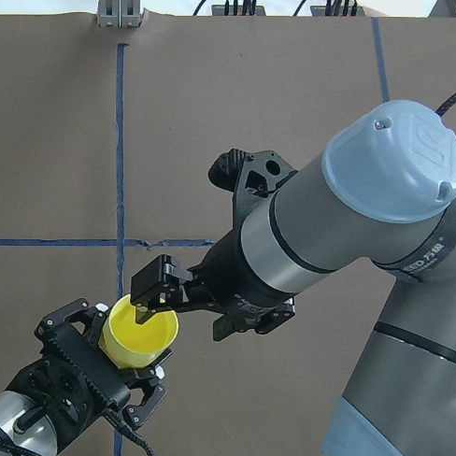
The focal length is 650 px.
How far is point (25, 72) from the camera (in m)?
0.995
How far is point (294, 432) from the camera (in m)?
0.806
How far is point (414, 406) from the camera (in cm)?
44.5
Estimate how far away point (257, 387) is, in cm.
82.6
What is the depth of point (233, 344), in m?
0.847
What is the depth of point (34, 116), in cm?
97.1
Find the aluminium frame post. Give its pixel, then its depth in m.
(119, 6), 0.992 m
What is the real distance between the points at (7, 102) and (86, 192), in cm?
19.8
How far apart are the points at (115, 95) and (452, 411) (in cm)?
71.3
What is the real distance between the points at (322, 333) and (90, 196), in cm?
37.1
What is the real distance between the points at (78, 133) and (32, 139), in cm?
6.9
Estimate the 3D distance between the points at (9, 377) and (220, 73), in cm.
56.4
